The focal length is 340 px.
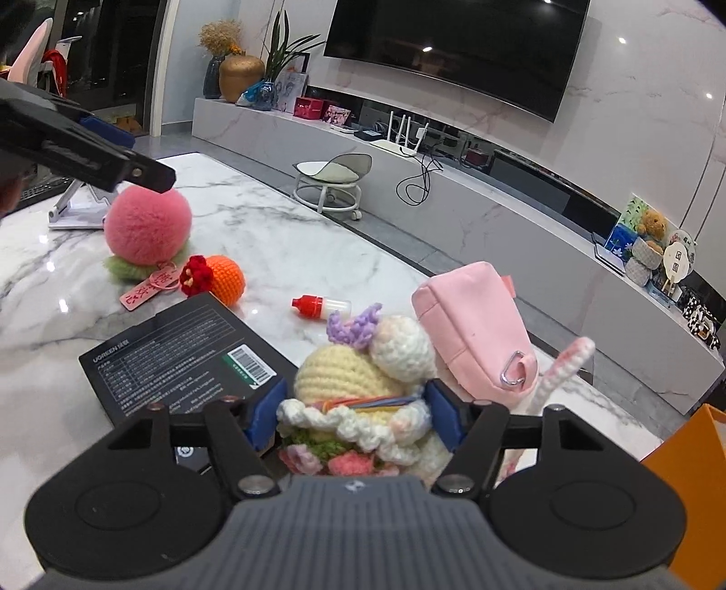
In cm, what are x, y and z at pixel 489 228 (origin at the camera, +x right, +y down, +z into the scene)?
(51.2, -29.6, 123.1)

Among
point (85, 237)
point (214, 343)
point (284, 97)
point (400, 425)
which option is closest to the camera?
point (400, 425)

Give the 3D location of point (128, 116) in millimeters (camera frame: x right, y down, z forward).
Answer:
(-1972, -1626, 2091)

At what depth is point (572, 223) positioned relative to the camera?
1.235 metres

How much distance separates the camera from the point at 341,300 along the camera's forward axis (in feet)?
1.028

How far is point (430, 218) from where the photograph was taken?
1361 millimetres

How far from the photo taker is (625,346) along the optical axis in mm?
1027

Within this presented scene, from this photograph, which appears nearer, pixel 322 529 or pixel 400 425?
pixel 322 529

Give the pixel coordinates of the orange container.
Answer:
(690, 490)

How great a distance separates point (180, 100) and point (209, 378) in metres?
2.767

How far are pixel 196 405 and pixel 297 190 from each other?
1406mm

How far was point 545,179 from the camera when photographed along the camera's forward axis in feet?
4.058

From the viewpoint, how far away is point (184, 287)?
0.231 metres

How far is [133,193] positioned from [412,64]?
148.4cm

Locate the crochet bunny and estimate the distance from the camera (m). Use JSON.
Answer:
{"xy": [359, 386], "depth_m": 0.123}

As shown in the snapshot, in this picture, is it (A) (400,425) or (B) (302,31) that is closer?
(A) (400,425)

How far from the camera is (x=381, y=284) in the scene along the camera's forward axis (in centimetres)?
34.9

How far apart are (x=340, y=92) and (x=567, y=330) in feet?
5.404

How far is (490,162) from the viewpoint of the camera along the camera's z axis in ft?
4.437
